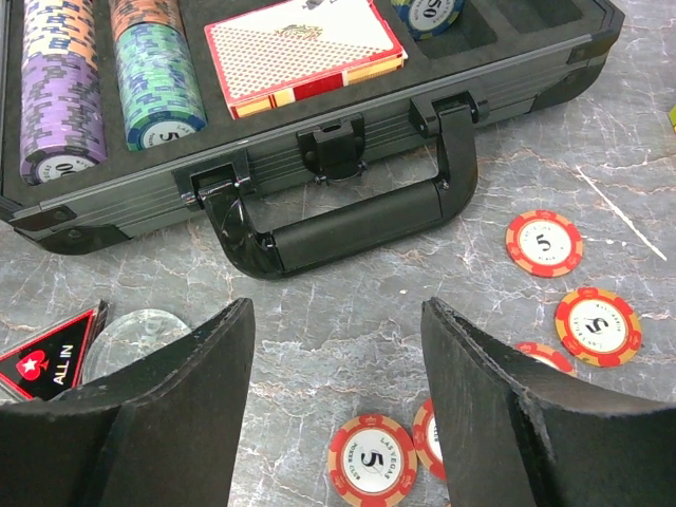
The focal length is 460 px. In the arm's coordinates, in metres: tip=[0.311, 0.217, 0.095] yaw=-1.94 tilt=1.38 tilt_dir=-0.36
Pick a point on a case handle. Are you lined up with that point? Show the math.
Case handle: at (315, 242)
Spot straight below the gripper: (351, 370)
Offset right in the picture: about -0.015 m
Offset up in the picture: about 0.059 m
Picture right, in the arm's axes = (cos(yaw), sin(yaw)) = (cos(-1.94), sin(-1.94)) = (-0.361, -0.933)
Picture up, in the arm's axes = (-sin(yaw), cos(yaw)) = (0.933, -0.361)
Move = offset right * picture right + offset up * picture up = -0.015 * (-0.361, -0.933) + 0.059 * (0.933, -0.361) = (0.060, -0.007) m
New position = tip + move = (0.311, 0.217) + (0.060, -0.007) = (0.371, 0.210) m
Distance to move = sqrt(0.060^2 + (-0.007)^2) = 0.060 m
Lined up (within 0.02 m)? 0.060 >= 0.02, so no
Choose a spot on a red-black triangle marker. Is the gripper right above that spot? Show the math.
Red-black triangle marker: at (35, 370)
Spot straight below the gripper: (351, 370)
Offset right in the picture: about -0.160 m
Offset up in the picture: about 0.001 m
Picture right, in the arm's axes = (cos(yaw), sin(yaw)) = (cos(-1.94), sin(-1.94)) = (-0.361, -0.933)
Picture up, in the arm's axes = (-sin(yaw), cos(yaw)) = (0.933, -0.361)
Move = offset right * picture right + offset up * picture up = -0.160 * (-0.361, -0.933) + 0.001 * (0.933, -0.361) = (0.059, 0.149) m
New position = tip + move = (0.311, 0.217) + (0.059, 0.149) = (0.370, 0.366) m
Distance to move = sqrt(0.059^2 + 0.149^2) = 0.160 m
Lined up (within 0.02 m)? 0.160 >= 0.02, so no
